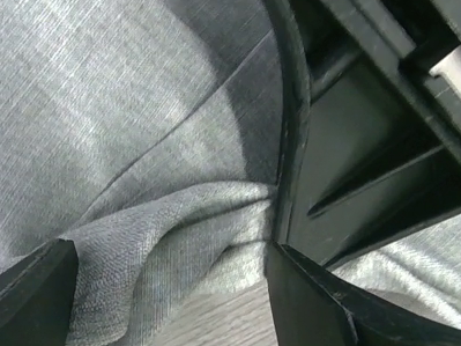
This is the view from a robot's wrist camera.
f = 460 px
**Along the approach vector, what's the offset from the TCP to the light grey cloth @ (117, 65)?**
Approx. 2.6 inches.

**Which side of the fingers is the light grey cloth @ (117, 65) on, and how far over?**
0.8 inches to the left.

